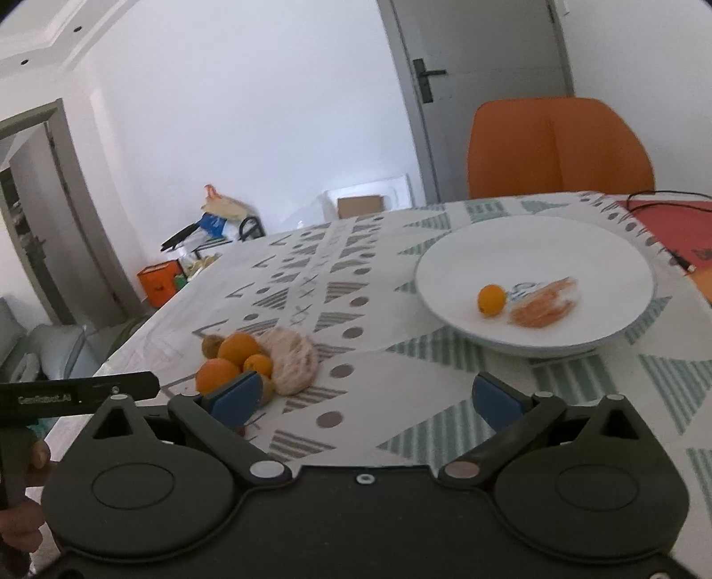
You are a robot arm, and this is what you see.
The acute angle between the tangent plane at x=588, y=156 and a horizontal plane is 70°.
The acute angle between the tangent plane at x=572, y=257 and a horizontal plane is 26°.
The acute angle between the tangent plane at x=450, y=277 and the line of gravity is 53°.
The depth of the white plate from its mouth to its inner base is 3.2 cm.
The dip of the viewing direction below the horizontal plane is 30°.
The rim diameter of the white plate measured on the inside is 19.4 cm.
